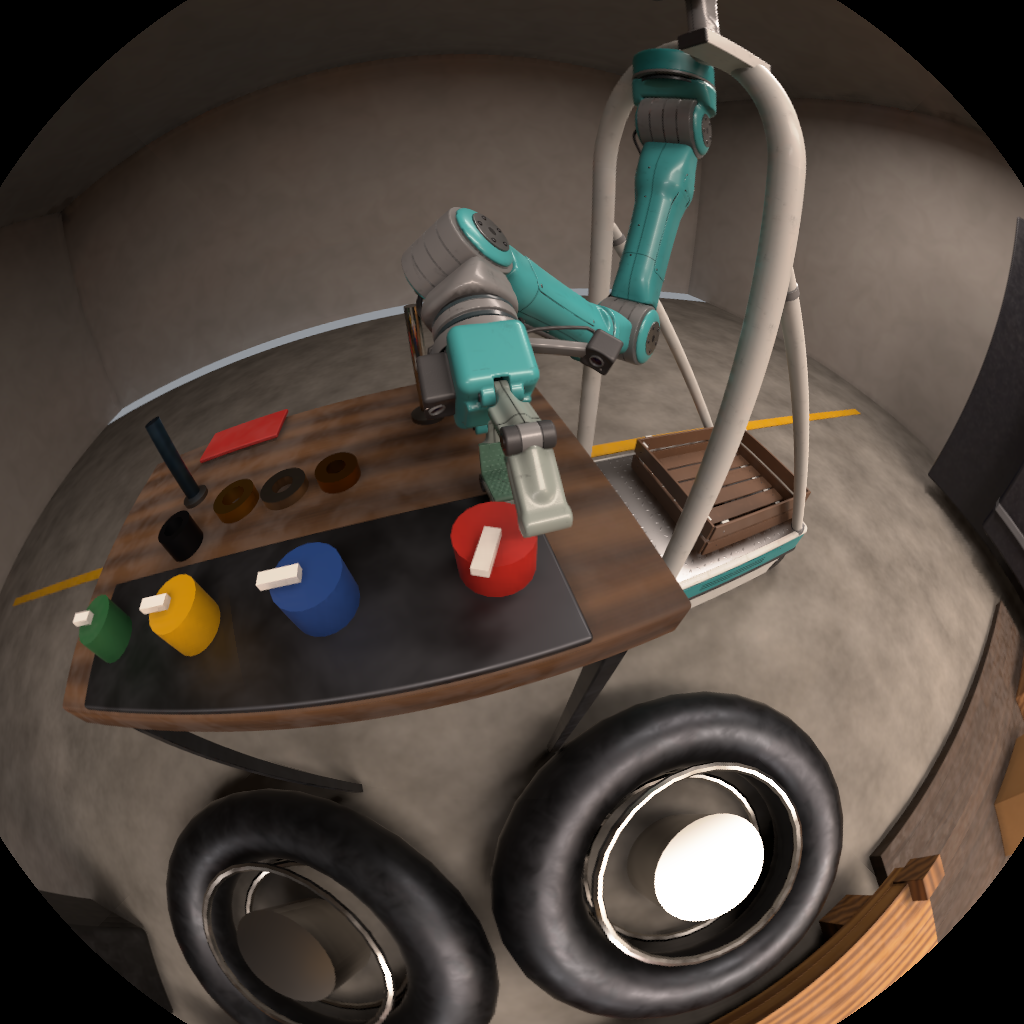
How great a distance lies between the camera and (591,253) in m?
0.740

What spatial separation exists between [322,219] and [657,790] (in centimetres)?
542.8

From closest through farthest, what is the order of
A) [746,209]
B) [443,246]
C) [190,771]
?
[443,246]
[190,771]
[746,209]

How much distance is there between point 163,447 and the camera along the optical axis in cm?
25.5

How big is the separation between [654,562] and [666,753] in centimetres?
67.2

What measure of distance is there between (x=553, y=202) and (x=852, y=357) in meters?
4.216

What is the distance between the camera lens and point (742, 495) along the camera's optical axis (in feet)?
3.646

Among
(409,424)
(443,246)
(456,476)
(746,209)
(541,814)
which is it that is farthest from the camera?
(746,209)

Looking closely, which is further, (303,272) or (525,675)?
(303,272)

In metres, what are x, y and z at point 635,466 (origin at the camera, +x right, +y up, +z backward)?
(0.428, 0.158, -1.213)

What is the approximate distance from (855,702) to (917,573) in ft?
3.457

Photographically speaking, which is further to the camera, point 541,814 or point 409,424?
point 541,814

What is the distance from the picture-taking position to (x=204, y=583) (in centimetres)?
22.3

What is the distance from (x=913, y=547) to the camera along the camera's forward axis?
1.166 m

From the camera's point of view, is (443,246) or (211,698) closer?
(211,698)

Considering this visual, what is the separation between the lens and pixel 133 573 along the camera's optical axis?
0.238 m

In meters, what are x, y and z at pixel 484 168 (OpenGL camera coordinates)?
(-0.340, 4.244, -3.093)

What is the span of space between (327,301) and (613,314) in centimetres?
483.3

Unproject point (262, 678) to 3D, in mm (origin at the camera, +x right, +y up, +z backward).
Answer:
(-157, -104, -175)

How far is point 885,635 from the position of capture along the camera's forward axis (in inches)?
34.82

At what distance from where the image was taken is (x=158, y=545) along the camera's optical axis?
266 millimetres

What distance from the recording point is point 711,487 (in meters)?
0.613

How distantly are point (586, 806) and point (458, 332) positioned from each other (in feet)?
2.672
